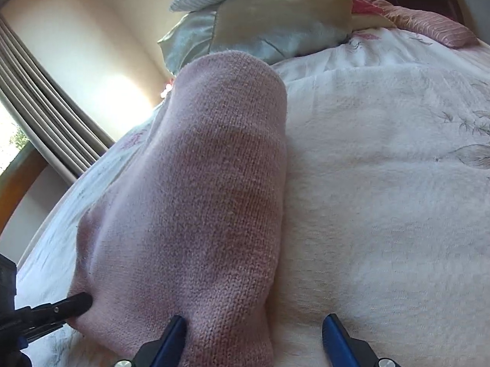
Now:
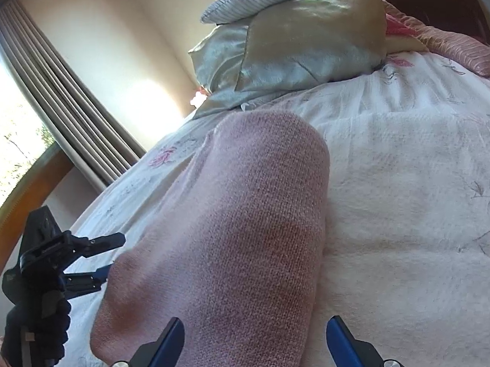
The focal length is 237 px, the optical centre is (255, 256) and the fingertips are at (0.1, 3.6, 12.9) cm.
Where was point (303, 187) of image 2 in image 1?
[253, 104]
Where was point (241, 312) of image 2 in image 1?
[194, 224]
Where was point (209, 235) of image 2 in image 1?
[159, 158]
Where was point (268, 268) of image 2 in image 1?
[220, 174]
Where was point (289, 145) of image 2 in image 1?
[237, 73]
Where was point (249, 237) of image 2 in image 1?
[198, 148]
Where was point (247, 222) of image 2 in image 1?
[196, 136]
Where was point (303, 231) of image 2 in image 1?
[257, 138]
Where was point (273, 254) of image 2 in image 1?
[224, 160]
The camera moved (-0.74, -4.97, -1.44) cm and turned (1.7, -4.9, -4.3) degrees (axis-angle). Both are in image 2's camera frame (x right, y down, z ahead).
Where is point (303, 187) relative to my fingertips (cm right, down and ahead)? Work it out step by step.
Match in image 1: (253, 104)
Lens distortion: too large to triangulate
Depth ≈ 15.6 cm
Right of the camera ≈ 3.3 cm
Down from the camera ≈ -4.8 cm
Offset = (right, down, depth) - fingertips = (3.3, -4.8, 15.6) - (0.1, 3.6, 12.9) = (3.2, -8.4, 2.7) cm
Is that point where the fingertips would close? no
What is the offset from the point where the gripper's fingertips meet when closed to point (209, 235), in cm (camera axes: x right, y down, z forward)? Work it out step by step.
Match in image 1: (159, 158)
Lens distortion: too large to triangulate
Depth ≈ 15.0 cm
Right of the camera = (x - centre x) × depth / focal length = (209 - 255) × 15.0 / 237 = -2.9 cm
Down from the camera = (y - centre y) × depth / focal length = (235 - 256) × 15.0 / 237 = -1.3 cm
Offset = (right, down, depth) - fingertips = (-2.9, -1.3, 15.0) - (0.1, 3.6, 12.9) = (-3.0, -4.9, 2.1) cm
Is that point where the fingertips would close? no
